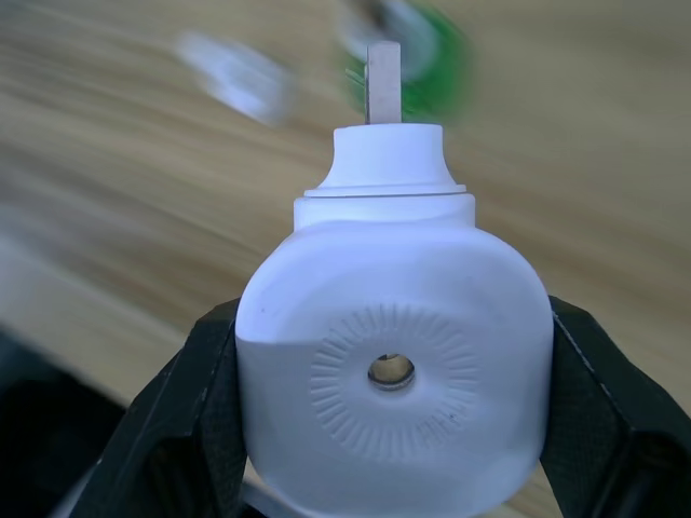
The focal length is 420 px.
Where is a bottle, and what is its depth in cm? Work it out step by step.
Location: (394, 326)
Opposite edges: (239, 309), (550, 309)
Apparent span = 550 - 239 = 311 px
Physical span ~ 5.6 cm
Depth = focal length * physical span / apparent span = 420 * 5.6 / 311 = 7.6 cm
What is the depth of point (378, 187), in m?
0.077
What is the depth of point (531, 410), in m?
0.076
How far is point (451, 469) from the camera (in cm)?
7.8
